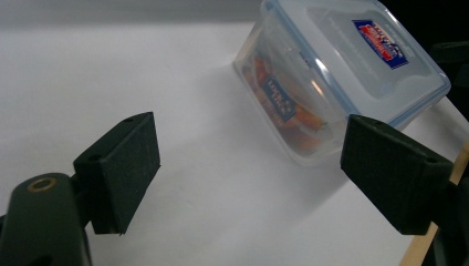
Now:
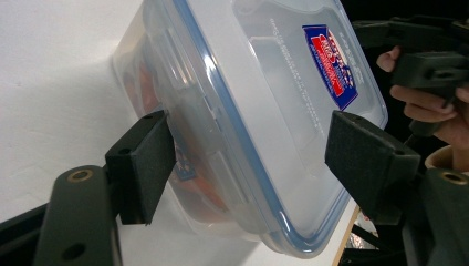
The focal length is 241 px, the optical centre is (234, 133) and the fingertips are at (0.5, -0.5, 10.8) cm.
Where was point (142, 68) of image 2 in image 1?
[256, 58]
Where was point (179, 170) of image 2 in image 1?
[283, 114]
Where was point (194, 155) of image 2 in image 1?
[294, 96]
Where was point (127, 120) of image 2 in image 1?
[245, 97]
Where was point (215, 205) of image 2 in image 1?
[311, 129]
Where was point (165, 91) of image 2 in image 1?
[273, 64]
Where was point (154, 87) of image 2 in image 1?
[265, 66]
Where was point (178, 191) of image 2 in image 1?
[283, 132]
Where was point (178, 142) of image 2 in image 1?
[283, 94]
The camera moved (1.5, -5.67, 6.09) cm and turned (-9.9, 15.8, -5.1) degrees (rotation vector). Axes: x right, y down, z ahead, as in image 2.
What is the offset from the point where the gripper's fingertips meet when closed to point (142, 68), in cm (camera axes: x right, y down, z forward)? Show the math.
Match in image 1: (256, 58)
Lens distortion: small
With the camera's turn undone = (256, 58) rotated by (9.9, -15.8, 5.1) degrees = (197, 7)
Parallax in y = 7 − 68 = -61 px
Pixels from centre = 7 − 133 = -126 px
Depth = (focal length × move down − pixels from centre × move ahead) / parallax = (241 × (-5.67) − (-126) × 6.09) / (-61) = (-1366.47 − (-767.34)) / (-61) = -599.13 / (-61) = 9.8 cm
Right of the camera = (x − centre x) × depth / focal length = (142 − 234) × 9.8 / 241 = -3.7 cm
Down from the camera = (y − centre y) × depth / focal length = (68 − 133) × 9.8 / 241 = -2.6 cm
From the fingertips = (right, down, depth) − fingertips = (-3.7, -2.6, 9.8) − (0.5, -0.5, 10.8) = (-4.2, -2.1, -1.0) cm
Between the fingers? no
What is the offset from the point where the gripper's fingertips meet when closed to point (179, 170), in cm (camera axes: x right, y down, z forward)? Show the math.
Match in image 1: (283, 114)
Lens distortion: small
With the camera's turn undone = (283, 114) rotated by (9.9, -15.8, 5.1) degrees = (220, 73)
Parallax in y = 73 − 170 = -97 px
Pixels from centre = 73 − 133 = -60 px
Depth = (focal length × move down − pixels from centre × move ahead) / parallax = (241 × (-5.67) − (-60) × 6.09) / (-97) = (-1366.47 − (-365.4)) / (-97) = -1001.07 / (-97) = 10.3 cm
Right of the camera = (x − centre x) × depth / focal length = (179 − 234) × 10.3 / 241 = -2.4 cm
Down from the camera = (y − centre y) × depth / focal length = (170 − 133) × 10.3 / 241 = 1.6 cm
From the fingertips = (right, down, depth) − fingertips = (-2.4, 1.6, 10.3) − (0.5, -0.5, 10.8) = (-2.9, 2.1, -0.5) cm
Between the fingers? no
